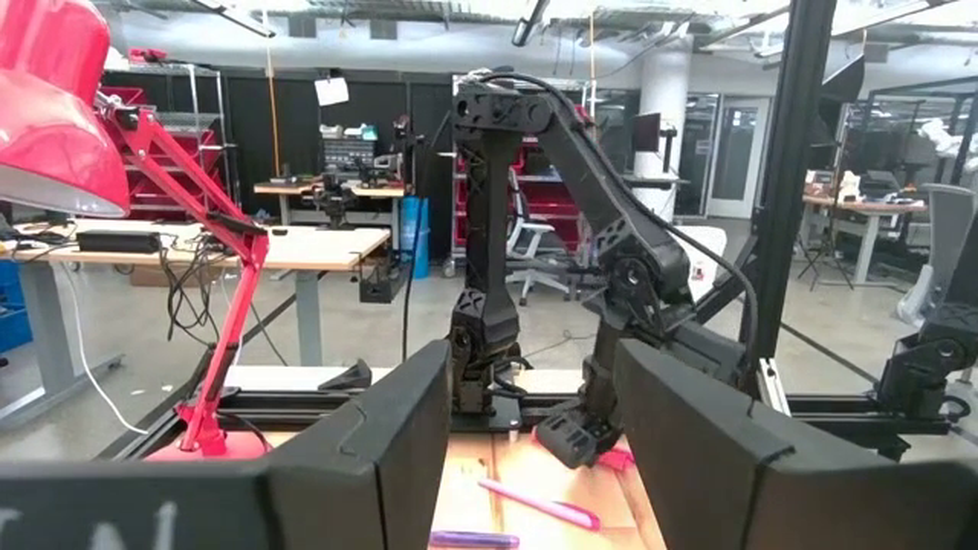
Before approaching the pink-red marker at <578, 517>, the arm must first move 7.3 cm to the right and 33.1 cm down.
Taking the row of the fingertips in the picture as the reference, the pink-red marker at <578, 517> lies below it.
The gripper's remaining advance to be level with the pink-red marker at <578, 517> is 28.0 cm.
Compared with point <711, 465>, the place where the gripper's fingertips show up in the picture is higher.
